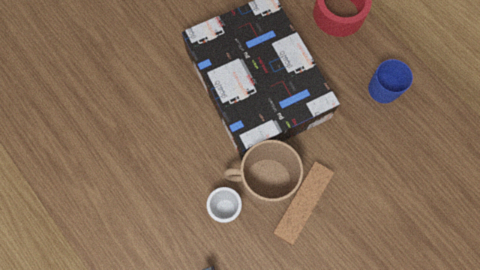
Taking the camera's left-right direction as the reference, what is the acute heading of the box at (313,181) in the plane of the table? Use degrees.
58
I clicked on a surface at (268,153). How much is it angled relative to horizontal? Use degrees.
87
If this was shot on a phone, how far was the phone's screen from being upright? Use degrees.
74
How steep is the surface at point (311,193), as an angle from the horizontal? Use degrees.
0
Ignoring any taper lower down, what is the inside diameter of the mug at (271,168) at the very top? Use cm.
9
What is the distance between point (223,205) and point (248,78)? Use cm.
22
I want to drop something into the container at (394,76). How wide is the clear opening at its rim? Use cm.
6
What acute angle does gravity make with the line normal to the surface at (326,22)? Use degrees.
89
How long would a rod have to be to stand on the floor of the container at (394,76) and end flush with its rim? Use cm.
5
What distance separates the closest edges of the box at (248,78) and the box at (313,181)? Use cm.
6
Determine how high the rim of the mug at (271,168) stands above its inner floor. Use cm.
10
